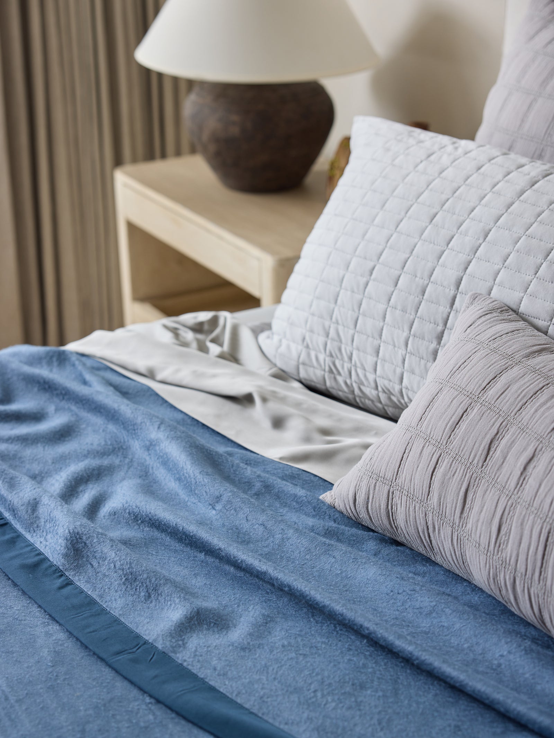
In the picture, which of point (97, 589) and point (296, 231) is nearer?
point (97, 589)

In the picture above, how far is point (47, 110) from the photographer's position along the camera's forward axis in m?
2.21

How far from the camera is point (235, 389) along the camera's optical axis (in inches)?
39.5

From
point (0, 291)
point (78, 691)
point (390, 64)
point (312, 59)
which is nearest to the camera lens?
point (78, 691)

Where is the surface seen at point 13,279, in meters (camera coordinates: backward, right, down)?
(-2.27, -0.75, -0.26)

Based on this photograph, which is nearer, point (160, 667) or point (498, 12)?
point (160, 667)

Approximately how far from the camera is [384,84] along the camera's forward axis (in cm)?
196

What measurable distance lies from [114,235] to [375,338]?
1694mm

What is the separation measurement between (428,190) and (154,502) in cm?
48

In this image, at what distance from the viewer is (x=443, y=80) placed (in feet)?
5.83

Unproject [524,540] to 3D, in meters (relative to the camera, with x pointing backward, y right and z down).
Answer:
(-0.62, 0.19, 0.13)

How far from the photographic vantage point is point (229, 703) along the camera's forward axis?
0.57 metres

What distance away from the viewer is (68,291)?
2389 millimetres

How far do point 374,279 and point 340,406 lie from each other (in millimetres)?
181

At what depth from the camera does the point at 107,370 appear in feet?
3.68

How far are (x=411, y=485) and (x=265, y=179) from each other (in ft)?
4.05

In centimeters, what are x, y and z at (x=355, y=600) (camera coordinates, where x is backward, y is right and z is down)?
(-66, 7, 19)

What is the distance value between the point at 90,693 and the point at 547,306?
55 cm

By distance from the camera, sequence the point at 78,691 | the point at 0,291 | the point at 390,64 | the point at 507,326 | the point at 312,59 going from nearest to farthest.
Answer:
the point at 78,691
the point at 507,326
the point at 312,59
the point at 390,64
the point at 0,291

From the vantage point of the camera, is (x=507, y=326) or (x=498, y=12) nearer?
(x=507, y=326)

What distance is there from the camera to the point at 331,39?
5.31 ft

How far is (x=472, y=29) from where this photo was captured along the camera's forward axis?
1663mm

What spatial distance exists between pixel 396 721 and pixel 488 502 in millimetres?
189
